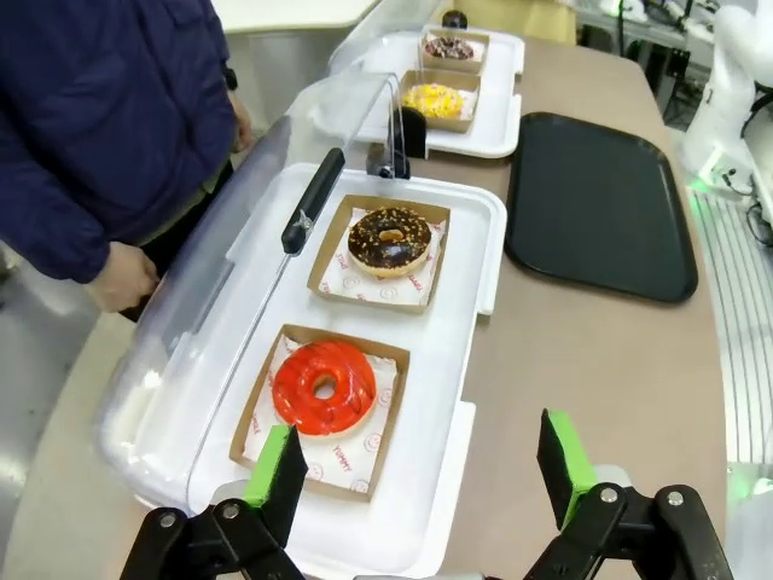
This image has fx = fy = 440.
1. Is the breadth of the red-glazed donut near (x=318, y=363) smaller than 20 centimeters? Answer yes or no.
yes
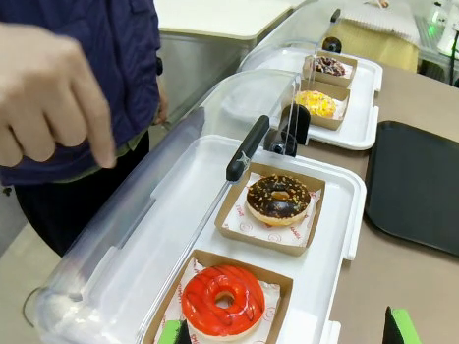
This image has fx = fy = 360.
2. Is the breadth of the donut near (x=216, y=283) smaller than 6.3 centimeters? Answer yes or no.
no
